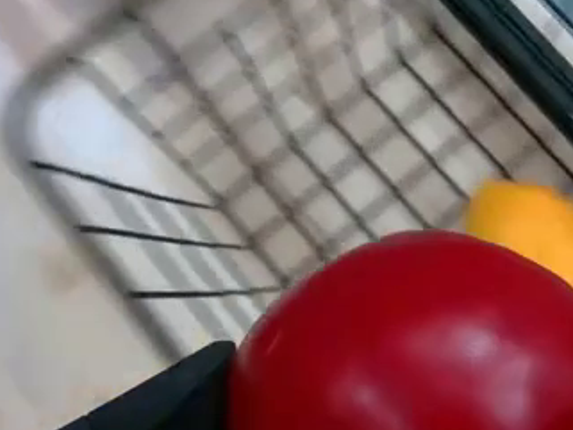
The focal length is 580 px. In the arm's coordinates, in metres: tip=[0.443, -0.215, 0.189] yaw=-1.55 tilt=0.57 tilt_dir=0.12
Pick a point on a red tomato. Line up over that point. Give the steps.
Red tomato: pixel (431, 414)
Going straight down, the gripper lands at: (431, 372)
Gap right in the image ≈ -0.001 m
Gap up in the image ≈ -0.007 m
Image right, in the arm's axes = (cos(yaw), sin(yaw)) = (cos(-1.55), sin(-1.55)) = (0.021, -1.000)
Image up, in the arm's axes = (-sin(yaw), cos(yaw)) = (1.000, 0.021)
Move = gap right * image right + gap up * image up = -0.001 * (0.021, -1.000) + (-0.007) * (1.000, 0.021) = (-0.007, 0.001) m
Goal = tip + move = (0.443, -0.215) + (-0.007, 0.001) = (0.436, -0.214) m
Distance to move = sqrt((-0.007)^2 + 0.001^2) = 0.007 m
Lined up to begin with (within 0.02 m)? 0.007 < 0.02, so yes
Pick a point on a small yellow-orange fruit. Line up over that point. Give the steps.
Small yellow-orange fruit: pixel (534, 239)
Going straight down, the gripper lands at: (431, 372)
Gap right in the image ≈ 0.048 m
Gap up in the image ≈ 0.060 m
Image right, in the arm's axes = (cos(yaw), sin(yaw)) = (cos(-1.55), sin(-1.55)) = (0.021, -1.000)
Image up, in the arm's axes = (-sin(yaw), cos(yaw)) = (1.000, 0.021)
Move = gap right * image right + gap up * image up = 0.048 * (0.021, -1.000) + 0.060 * (1.000, 0.021) = (0.061, -0.047) m
Goal = tip + move = (0.443, -0.215) + (0.061, -0.047) = (0.504, -0.262) m
Distance to move = sqrt(0.061^2 + (-0.047)^2) = 0.077 m
Lined up to begin with (within 0.02 m)? 0.077 >= 0.02, so no
